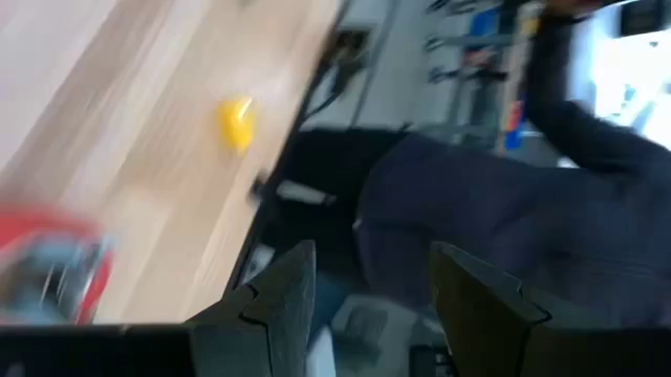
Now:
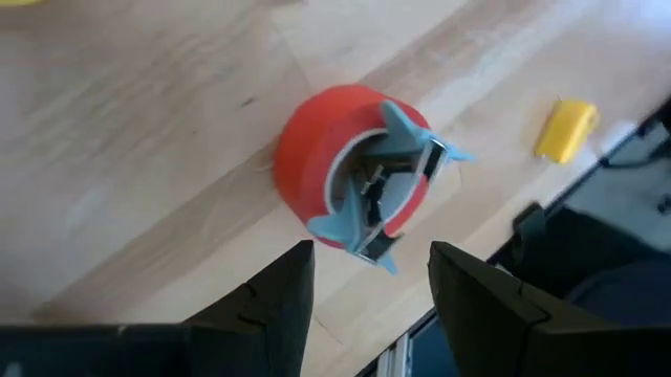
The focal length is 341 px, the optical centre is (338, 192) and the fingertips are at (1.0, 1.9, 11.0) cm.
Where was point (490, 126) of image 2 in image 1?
[171, 156]
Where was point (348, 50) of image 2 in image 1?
out of view
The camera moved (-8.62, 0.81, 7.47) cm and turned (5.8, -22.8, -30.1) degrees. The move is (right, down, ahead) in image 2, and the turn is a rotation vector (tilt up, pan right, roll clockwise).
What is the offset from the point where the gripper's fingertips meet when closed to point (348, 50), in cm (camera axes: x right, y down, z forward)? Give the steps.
Same point in image 1: out of view, so can't triangulate
Depth by eye ≈ 12.1 cm
Right of the camera = (x - centre x) × depth / focal length = (348 - 338) × 12.1 / 341 = 0.4 cm
Down from the camera = (y - centre y) × depth / focal length = (50 - 192) × 12.1 / 341 = -5.0 cm
From the fingertips = (right, down, depth) - fingertips = (0.4, -5.0, 12.1) - (1.0, 1.9, 11.0) = (-0.6, -6.9, 1.1) cm
Would closing now pinch that exact spot? no
